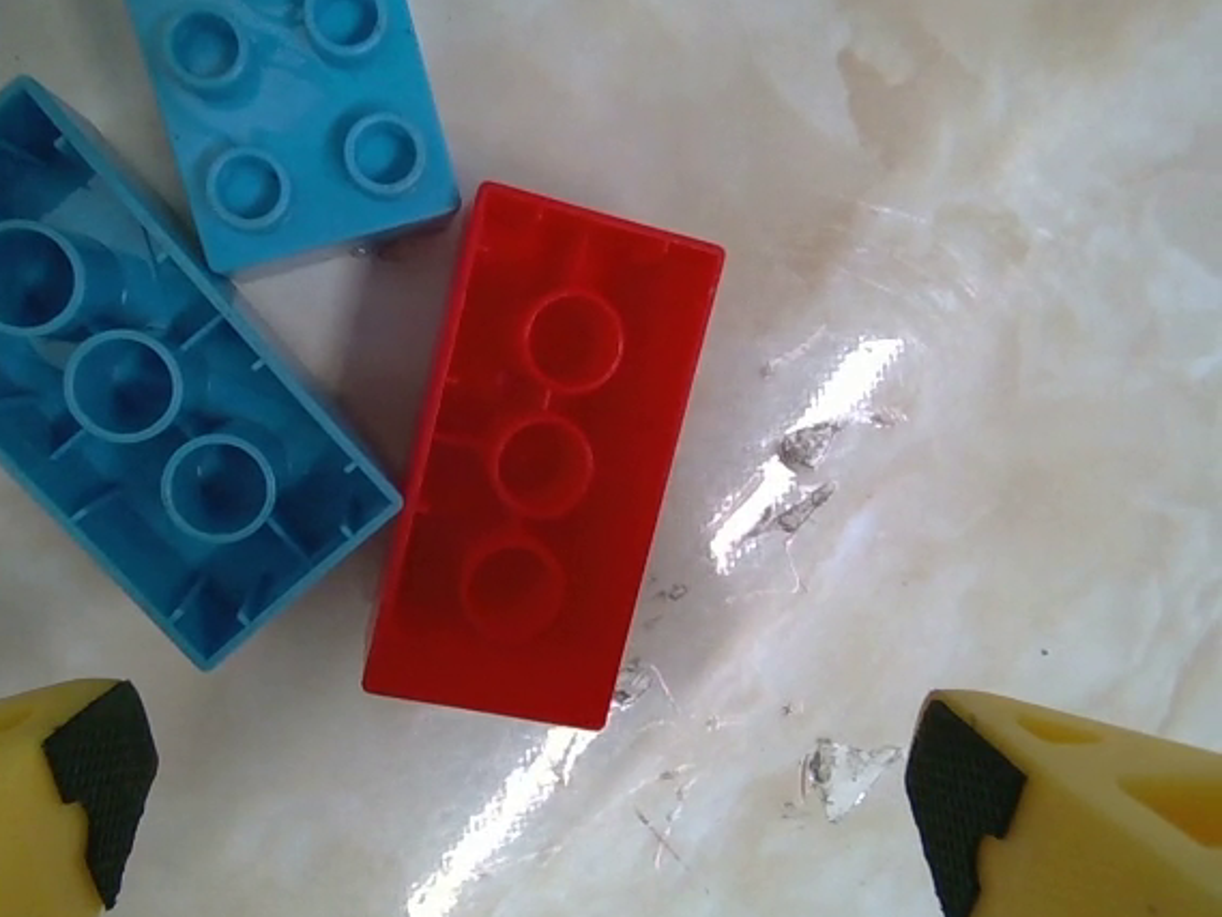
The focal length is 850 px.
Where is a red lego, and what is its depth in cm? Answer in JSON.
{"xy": [580, 310], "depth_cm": 10.6}
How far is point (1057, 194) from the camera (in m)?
0.14
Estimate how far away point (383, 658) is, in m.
0.10
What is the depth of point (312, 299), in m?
0.12
